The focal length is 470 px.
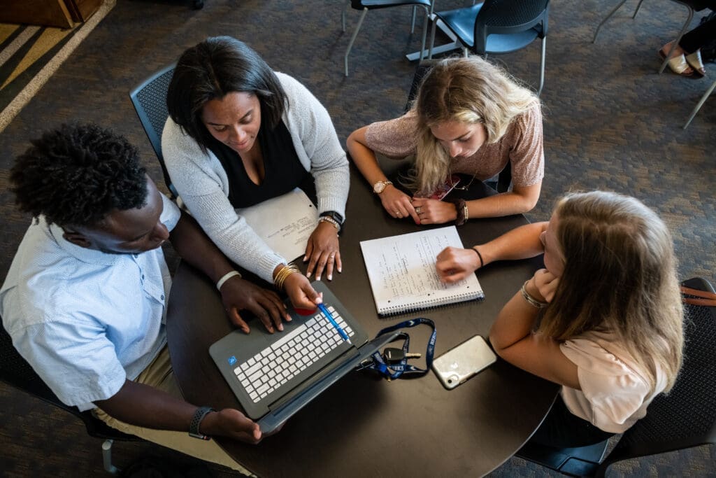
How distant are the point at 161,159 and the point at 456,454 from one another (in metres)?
1.28

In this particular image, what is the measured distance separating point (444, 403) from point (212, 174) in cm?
84

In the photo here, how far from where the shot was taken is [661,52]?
309 centimetres

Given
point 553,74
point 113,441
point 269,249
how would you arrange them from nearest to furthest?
point 269,249 → point 113,441 → point 553,74

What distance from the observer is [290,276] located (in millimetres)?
1191

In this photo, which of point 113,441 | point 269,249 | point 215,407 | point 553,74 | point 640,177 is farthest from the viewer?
point 553,74

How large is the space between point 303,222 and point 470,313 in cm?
55

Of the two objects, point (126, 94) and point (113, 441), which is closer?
point (113, 441)

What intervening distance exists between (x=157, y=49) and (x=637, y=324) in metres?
3.29

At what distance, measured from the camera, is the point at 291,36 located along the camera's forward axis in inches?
127

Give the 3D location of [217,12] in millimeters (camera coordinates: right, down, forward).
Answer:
(-1028, -1661, 3412)

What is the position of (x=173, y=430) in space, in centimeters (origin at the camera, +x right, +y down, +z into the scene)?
(-44, 46, 112)

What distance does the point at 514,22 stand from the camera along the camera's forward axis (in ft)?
7.19

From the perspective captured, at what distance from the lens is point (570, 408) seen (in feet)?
3.61

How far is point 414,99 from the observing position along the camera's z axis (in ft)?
5.23

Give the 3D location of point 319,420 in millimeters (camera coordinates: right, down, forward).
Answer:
(-84, 401, 1025)

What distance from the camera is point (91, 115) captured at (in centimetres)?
277

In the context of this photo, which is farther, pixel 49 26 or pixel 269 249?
pixel 49 26

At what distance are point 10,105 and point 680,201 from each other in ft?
12.6

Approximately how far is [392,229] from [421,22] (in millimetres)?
2534

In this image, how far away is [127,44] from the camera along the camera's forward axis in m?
3.19

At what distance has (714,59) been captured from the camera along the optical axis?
304 cm
